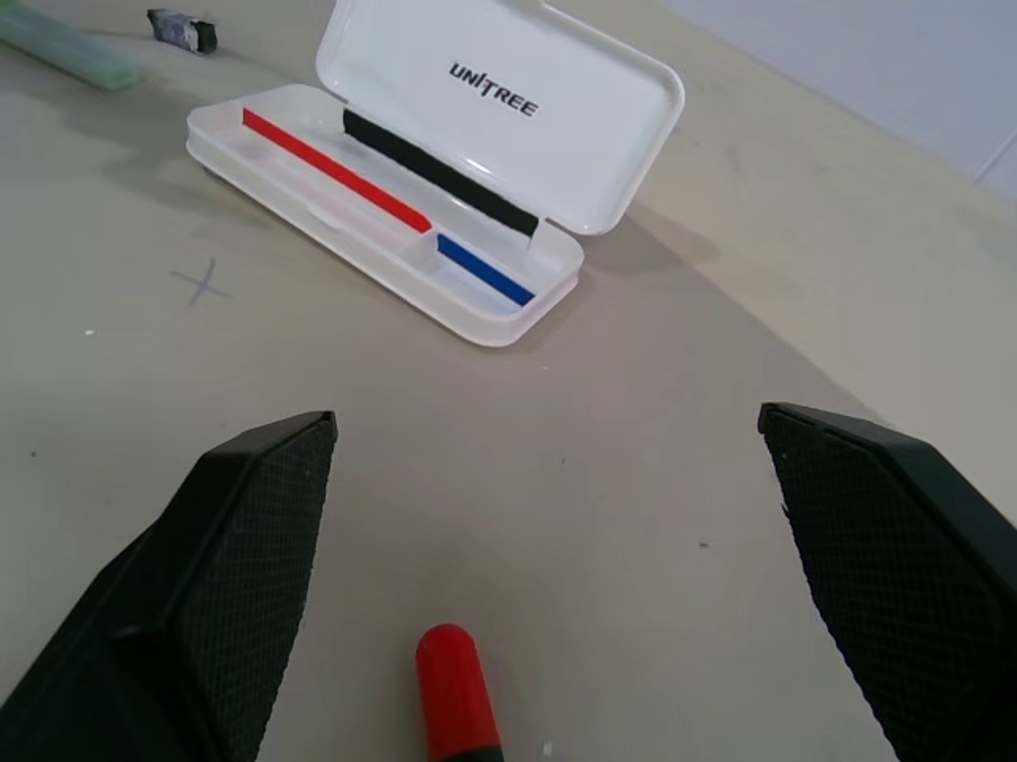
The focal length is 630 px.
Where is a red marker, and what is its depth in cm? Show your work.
Location: (453, 691)
Edges: (422, 699), (485, 691)
Apparent size = √((485 - 422)² + (699 - 691)²) = 64 px
True size ≈ 1.6 cm
Distance = focal length × true size / apparent size = 630 × 1.6 / 64 = 15.8 cm
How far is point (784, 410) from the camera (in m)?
0.10
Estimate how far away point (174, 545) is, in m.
0.06
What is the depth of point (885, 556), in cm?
7.0
